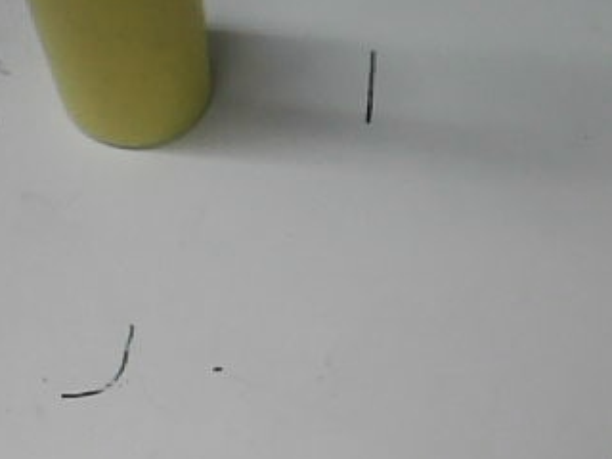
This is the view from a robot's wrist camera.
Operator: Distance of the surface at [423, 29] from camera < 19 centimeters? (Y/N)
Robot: N.
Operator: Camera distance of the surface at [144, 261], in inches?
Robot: 14.7 inches.
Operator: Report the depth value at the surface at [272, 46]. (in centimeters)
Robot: 42.5 centimeters.
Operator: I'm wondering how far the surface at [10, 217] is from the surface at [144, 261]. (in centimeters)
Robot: 5.6 centimeters.
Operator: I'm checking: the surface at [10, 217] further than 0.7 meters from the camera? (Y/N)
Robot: N.
